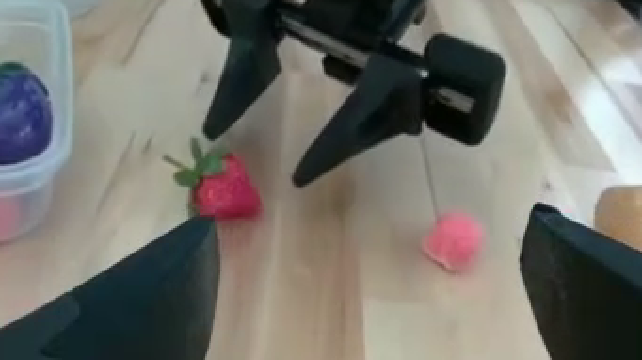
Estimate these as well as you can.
Reading this image like a line of Arabic text, which would you reach first, the small pink ball-shaped toy seen at <458, 236> or the red strawberry seen at <226, 200>? Answer: the small pink ball-shaped toy
After a left-right flip of the picture, where would the small pink ball-shaped toy seen at <458, 236> sit relative to the red strawberry seen at <226, 200>: right or left? Answer: left
